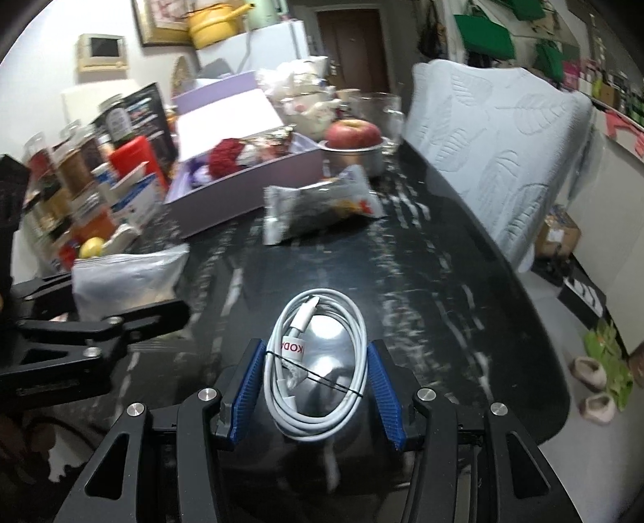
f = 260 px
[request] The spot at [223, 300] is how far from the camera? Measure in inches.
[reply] 8.7 inches
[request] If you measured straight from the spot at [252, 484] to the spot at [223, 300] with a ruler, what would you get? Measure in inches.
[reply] 6.3 inches
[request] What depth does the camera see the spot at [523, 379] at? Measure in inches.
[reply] 4.8 inches
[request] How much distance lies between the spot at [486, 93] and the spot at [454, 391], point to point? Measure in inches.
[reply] 20.5 inches
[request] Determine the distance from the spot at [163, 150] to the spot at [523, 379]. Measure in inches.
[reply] 28.9 inches
